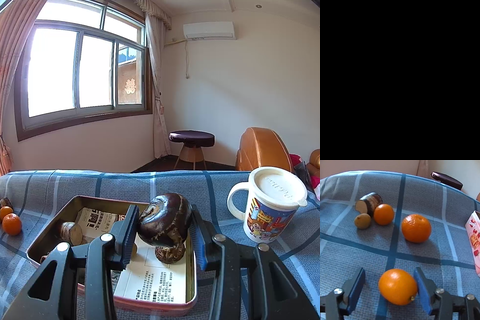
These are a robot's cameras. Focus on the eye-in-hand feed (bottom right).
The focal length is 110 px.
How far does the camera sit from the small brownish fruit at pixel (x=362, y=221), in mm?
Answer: 167 mm
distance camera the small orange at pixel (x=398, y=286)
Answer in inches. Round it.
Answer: 4 in
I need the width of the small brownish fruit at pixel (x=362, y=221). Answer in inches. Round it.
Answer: 1 in
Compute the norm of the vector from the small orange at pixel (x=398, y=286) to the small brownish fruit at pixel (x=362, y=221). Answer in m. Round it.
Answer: 0.12 m
